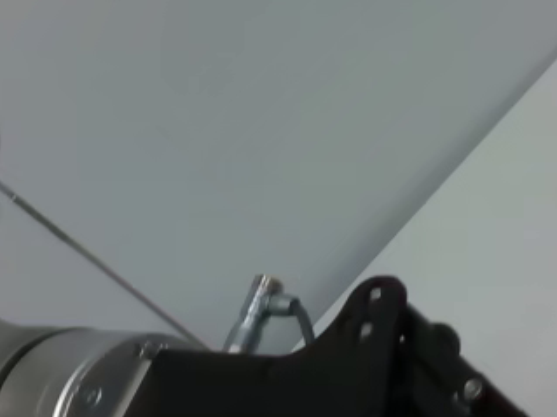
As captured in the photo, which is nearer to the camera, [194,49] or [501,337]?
[501,337]

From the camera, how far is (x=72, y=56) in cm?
65.9

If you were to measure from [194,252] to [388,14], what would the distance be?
0.211 meters

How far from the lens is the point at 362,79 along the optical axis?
729mm

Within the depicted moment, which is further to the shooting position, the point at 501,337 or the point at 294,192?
the point at 294,192

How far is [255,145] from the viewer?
0.717 metres

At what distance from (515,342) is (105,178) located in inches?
11.06

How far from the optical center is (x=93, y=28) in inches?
25.87

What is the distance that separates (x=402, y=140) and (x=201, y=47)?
166 millimetres

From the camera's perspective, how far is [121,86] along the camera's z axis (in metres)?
0.675

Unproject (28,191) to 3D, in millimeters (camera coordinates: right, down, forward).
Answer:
(-158, -11, 678)

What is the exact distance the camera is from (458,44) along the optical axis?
2.454 feet

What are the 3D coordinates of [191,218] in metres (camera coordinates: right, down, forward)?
(-0.059, 0.007, 0.719)

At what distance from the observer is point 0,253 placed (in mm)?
688

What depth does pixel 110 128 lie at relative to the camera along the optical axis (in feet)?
2.236

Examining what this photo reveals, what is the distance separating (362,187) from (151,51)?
7.23 inches

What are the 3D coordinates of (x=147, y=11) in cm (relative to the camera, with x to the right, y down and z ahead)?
(-8.3, -12.5, 66.4)

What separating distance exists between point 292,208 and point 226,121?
82mm

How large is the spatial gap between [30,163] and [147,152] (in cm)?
7.4

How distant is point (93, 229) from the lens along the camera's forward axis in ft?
2.298

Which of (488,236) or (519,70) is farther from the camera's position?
(519,70)
